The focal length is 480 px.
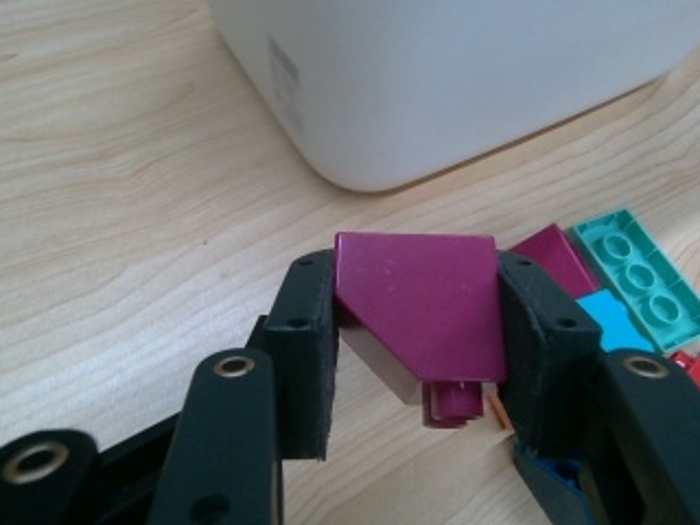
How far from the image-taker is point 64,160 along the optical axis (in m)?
0.22

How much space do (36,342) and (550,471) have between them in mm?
187

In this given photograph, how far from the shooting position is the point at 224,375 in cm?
6.9

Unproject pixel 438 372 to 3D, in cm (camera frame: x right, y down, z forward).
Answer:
(1.6, 2.0, 8.7)

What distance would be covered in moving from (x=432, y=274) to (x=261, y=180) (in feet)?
0.48

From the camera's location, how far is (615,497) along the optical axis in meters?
0.06

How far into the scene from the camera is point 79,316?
7.30 inches

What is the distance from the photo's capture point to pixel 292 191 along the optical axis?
0.22m

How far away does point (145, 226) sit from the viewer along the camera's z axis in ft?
0.68

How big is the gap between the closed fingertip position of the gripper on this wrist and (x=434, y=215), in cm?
11.5

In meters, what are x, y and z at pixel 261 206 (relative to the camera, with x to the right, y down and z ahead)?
(-0.040, -0.025, 0.217)

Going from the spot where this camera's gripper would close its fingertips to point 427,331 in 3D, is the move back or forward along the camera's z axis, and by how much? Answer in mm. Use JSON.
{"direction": "back", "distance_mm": 23}

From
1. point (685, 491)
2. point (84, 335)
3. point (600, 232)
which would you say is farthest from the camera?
point (600, 232)

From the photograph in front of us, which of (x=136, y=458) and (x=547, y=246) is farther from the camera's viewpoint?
(x=547, y=246)

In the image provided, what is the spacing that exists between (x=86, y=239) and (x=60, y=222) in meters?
0.02

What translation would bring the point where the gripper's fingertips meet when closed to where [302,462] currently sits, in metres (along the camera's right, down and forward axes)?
(-0.029, 0.062, 0.051)

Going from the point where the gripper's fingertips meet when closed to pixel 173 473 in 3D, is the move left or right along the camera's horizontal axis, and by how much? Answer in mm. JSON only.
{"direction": "left", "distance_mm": 32}

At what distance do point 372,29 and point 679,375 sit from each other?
11.9 cm

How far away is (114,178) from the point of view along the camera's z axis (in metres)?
0.22

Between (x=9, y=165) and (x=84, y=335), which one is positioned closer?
(x=84, y=335)

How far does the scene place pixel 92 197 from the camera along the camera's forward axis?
8.37 inches

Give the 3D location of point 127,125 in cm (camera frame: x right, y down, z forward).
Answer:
(-10.9, -6.7, 23.5)

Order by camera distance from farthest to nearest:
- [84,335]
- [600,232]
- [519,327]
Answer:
[600,232] → [84,335] → [519,327]

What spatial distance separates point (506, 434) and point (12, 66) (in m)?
0.30

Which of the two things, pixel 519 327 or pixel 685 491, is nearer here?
pixel 685 491

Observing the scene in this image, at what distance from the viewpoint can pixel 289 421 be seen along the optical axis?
3.07 inches

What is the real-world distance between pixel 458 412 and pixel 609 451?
0.084 ft
